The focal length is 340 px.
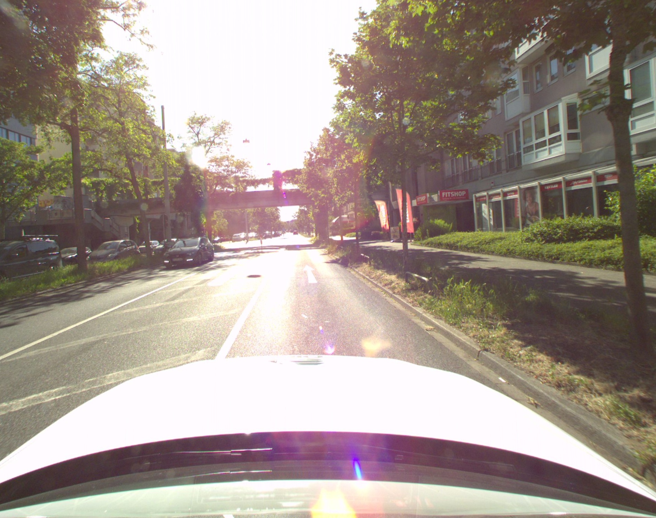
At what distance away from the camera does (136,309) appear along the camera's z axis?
6.69 m

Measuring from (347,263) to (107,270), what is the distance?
10.4 meters

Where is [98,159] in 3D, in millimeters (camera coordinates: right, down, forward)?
(-12429, -5260, 16419)

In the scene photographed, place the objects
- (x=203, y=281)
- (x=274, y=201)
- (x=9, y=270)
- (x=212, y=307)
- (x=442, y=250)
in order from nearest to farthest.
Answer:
1. (x=212, y=307)
2. (x=203, y=281)
3. (x=9, y=270)
4. (x=442, y=250)
5. (x=274, y=201)

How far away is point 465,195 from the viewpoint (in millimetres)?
23915

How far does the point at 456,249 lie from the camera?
1550 centimetres

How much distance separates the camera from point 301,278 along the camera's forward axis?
424 inches

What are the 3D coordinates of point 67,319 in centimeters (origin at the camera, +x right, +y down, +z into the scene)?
(-503, 117, 607)

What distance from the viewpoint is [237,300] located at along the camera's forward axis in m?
7.36

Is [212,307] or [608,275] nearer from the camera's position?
[212,307]

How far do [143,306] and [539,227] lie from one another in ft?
39.2

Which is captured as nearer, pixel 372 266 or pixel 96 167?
pixel 372 266

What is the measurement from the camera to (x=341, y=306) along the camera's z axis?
22.3 feet

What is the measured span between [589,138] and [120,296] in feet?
62.9

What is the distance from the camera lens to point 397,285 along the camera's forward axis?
8.06 metres

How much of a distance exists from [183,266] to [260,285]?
897 cm

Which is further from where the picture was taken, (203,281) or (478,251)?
(478,251)

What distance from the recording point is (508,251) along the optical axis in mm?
11899

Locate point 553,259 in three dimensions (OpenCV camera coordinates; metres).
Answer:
(6.08, -0.03, 9.97)

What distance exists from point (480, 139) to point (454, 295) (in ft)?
15.7

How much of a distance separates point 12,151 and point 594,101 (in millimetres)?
27903

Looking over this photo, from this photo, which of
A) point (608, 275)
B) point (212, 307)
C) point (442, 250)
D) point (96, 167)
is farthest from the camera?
point (96, 167)

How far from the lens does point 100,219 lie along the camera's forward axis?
30.8 meters
